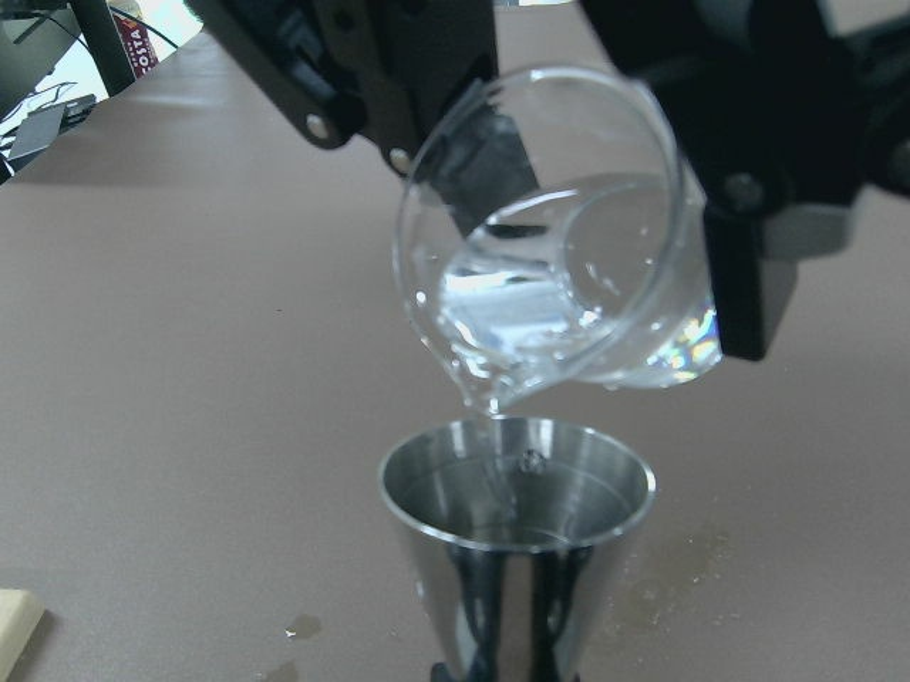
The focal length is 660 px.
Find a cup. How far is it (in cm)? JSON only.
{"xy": [519, 510], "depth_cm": 13.2}
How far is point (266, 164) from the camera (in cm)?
64.3
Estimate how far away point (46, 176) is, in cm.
65.4
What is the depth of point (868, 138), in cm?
7.6
